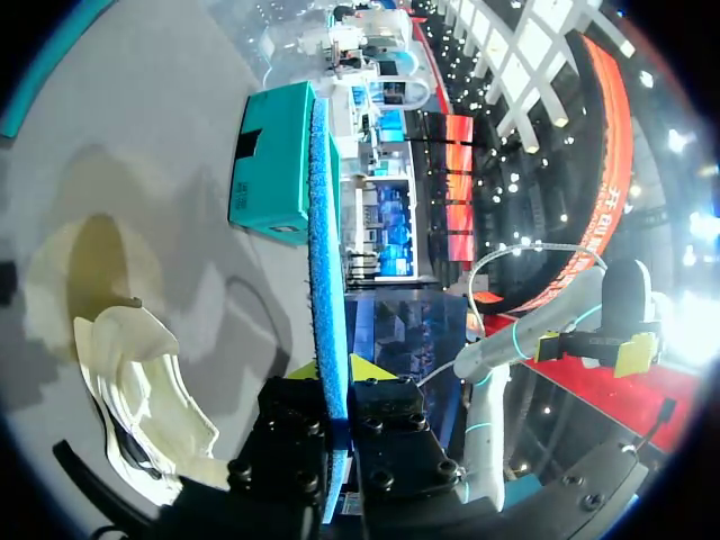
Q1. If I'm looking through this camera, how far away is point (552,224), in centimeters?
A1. Estimated at 372.1 cm.

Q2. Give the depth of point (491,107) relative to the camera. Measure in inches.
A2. Around 195.1 in.

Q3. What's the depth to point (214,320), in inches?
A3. 13.3 in, roughly.

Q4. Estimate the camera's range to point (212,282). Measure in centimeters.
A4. I'd estimate 33.7 cm.

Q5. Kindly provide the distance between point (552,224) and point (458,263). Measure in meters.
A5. About 3.145 m, straight-line.

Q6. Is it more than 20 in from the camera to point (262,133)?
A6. no

